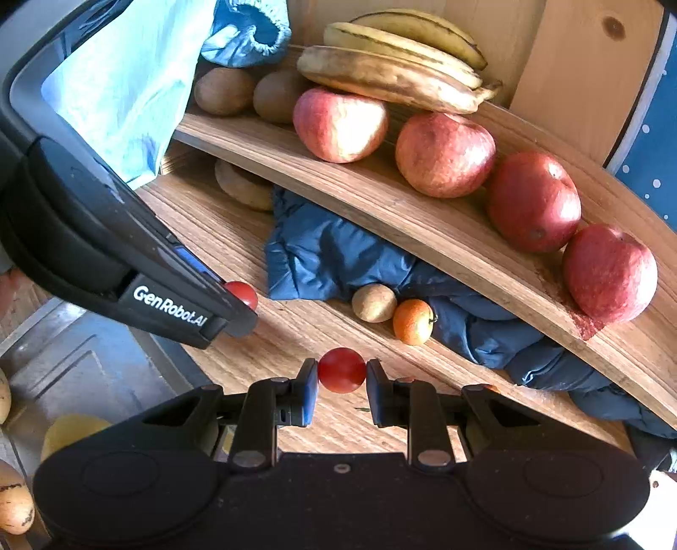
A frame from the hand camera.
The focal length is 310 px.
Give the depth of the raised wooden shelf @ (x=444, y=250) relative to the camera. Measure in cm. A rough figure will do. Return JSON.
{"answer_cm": 18}

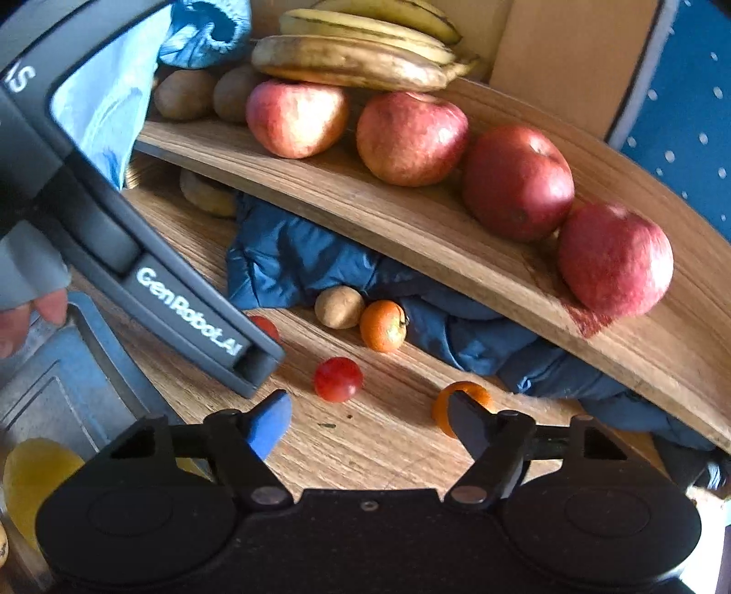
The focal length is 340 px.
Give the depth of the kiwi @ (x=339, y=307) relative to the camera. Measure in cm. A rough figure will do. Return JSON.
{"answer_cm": 20}

